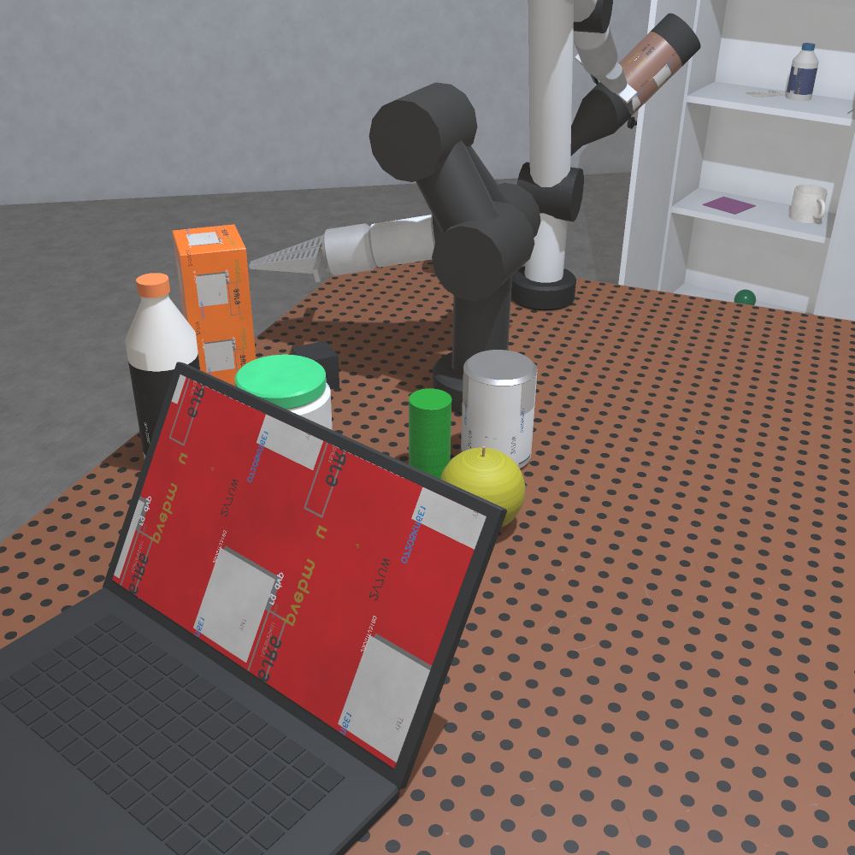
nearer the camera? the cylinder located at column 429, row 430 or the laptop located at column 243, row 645 laptop
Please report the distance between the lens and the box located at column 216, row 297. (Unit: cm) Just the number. 105.6
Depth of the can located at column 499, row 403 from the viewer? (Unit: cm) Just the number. 98.6
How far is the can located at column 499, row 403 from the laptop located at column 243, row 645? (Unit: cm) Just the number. 35.9
